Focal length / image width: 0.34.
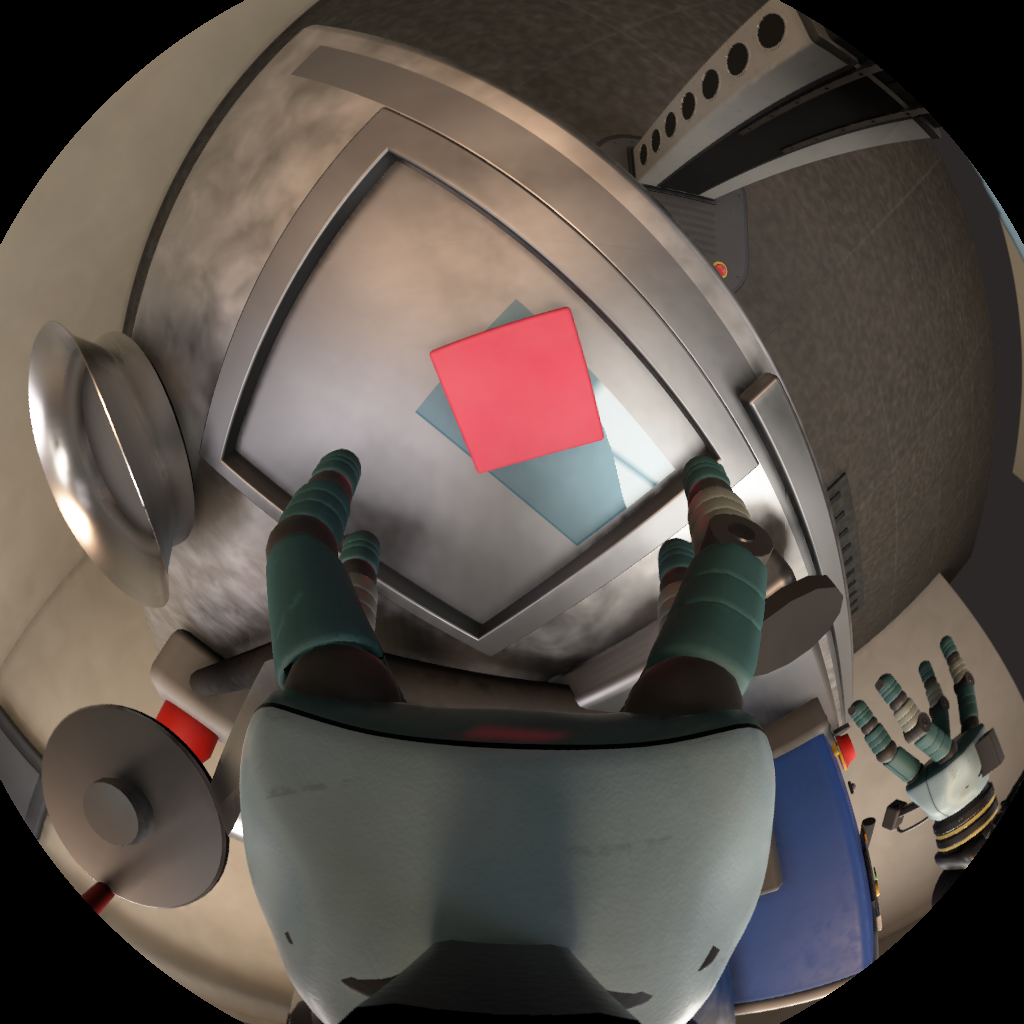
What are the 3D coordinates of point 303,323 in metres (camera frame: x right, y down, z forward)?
(-0.161, -0.146, 0.208)

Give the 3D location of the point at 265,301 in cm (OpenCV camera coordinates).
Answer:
(-18.3, -15.7, 18.0)

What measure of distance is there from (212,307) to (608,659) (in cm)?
59.0

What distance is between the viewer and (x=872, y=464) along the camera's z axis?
109.4 cm

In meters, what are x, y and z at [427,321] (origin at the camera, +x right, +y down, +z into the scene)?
(-0.059, -0.133, 0.213)

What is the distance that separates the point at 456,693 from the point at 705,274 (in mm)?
477

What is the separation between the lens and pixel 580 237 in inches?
6.43

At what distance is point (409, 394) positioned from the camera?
9.55 inches

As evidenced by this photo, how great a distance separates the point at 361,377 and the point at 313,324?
61 mm

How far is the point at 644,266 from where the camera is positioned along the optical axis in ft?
0.643

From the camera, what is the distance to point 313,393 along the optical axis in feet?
0.789

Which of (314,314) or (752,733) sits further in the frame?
(314,314)

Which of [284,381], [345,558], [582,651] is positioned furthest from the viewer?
[582,651]

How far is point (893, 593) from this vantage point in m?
1.659

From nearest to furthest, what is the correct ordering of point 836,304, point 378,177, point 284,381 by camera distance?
point 378,177 < point 284,381 < point 836,304

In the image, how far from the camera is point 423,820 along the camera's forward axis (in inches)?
0.86

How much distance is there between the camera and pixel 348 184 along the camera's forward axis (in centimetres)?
13.8

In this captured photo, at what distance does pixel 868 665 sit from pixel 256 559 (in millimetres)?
4479

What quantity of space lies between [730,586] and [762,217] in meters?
1.423

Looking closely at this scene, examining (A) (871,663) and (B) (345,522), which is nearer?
(B) (345,522)

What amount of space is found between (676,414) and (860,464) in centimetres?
183.9

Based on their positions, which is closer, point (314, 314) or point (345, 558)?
point (345, 558)

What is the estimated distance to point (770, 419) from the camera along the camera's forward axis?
227mm
